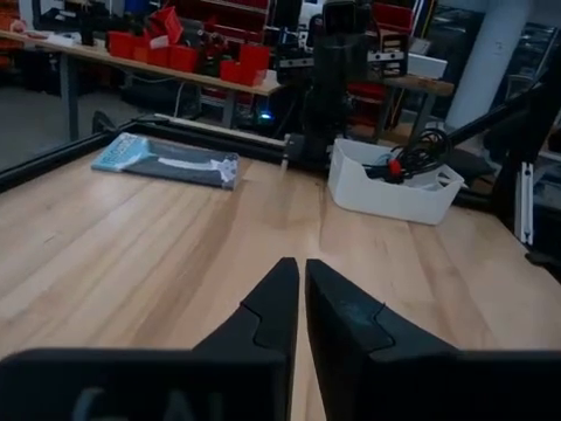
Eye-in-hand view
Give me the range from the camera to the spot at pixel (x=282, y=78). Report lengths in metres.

I'd say 0.560 m.

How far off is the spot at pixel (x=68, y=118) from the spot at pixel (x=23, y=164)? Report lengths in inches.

Estimated: 108.7 in.

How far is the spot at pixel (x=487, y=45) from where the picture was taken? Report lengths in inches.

Maybe 170.9 in.

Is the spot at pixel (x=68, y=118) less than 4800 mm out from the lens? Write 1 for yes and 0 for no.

1

